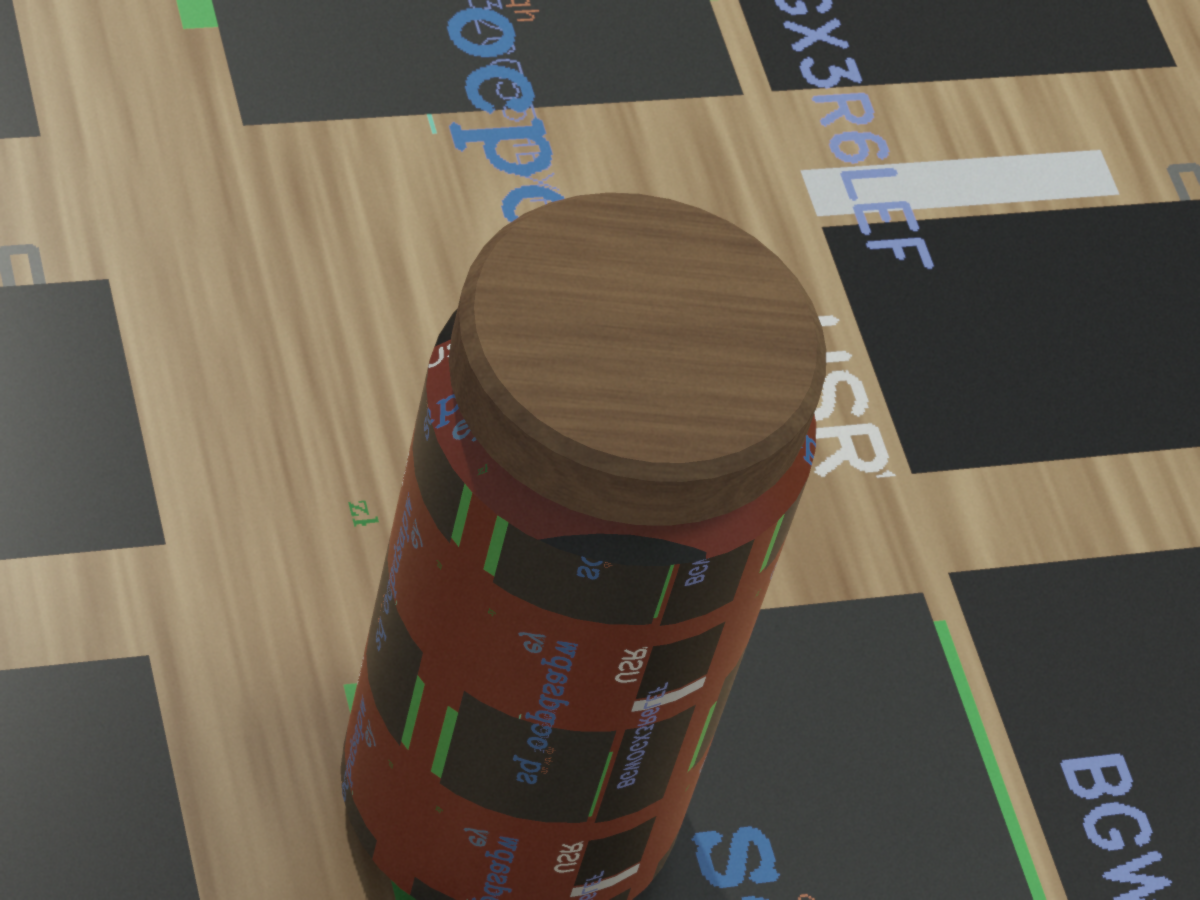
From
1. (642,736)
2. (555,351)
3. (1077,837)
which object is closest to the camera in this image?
(555,351)

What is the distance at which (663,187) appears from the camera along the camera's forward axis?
76.4cm

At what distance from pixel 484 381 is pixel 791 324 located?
0.051 meters

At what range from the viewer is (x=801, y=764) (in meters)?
0.680

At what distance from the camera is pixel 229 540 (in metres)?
0.688

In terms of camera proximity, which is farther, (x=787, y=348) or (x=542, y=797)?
(x=542, y=797)

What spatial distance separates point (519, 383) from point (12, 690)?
15.6 centimetres

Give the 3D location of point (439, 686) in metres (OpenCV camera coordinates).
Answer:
(-0.026, 0.039, 0.595)

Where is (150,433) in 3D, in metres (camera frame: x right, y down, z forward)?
(-0.087, -0.003, 0.700)

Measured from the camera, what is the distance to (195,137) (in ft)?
2.459

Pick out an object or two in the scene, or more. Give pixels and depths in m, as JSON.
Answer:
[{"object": "jar", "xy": [579, 549], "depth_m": 0.554}]

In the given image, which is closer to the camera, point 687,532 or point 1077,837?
point 687,532

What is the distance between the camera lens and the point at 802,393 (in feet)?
1.821

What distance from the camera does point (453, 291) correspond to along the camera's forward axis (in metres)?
0.736

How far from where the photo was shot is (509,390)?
1.788 feet

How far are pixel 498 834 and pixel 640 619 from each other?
0.067m

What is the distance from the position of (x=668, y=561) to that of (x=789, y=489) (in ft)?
0.081

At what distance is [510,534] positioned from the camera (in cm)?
55.7
